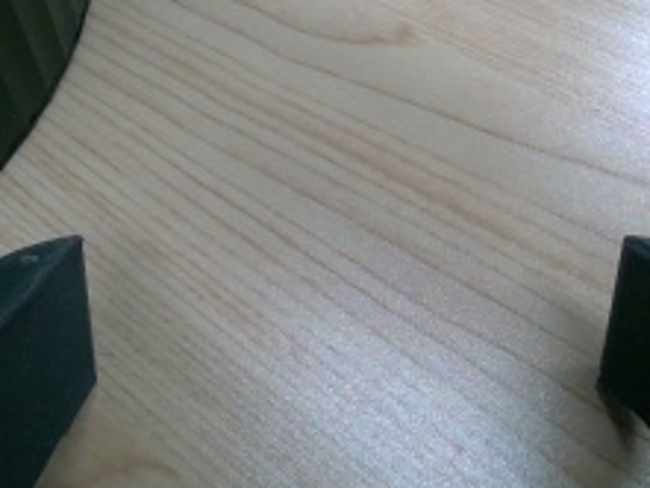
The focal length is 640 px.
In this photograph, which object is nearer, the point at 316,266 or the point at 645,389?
the point at 645,389

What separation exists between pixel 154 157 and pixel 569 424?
8.6cm

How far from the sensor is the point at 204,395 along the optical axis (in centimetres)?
10.0

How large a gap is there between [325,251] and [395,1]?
0.064 metres

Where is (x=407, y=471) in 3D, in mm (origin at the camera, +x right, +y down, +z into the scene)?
(12, 34, 96)

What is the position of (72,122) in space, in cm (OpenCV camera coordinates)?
(-5.0, -2.4, 12.5)

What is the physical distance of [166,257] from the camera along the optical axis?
4.39 inches

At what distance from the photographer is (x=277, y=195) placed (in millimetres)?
118

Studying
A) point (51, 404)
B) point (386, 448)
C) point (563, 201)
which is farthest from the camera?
point (563, 201)

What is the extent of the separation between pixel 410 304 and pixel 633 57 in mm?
75

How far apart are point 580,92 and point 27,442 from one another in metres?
0.117

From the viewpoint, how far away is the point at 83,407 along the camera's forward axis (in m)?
0.100

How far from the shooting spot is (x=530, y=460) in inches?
3.84

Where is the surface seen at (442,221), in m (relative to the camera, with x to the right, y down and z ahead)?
(0.021, -0.004, 0.116)

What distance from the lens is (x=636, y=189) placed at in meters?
0.120

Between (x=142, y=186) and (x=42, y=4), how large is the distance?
3.9cm

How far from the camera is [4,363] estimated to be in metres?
0.065

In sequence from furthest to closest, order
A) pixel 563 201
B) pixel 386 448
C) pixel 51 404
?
pixel 563 201
pixel 386 448
pixel 51 404

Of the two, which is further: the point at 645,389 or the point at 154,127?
the point at 154,127

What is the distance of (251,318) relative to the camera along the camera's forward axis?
0.107m

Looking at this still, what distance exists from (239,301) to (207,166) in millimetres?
29

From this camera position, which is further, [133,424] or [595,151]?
[595,151]

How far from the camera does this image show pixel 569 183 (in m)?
0.121
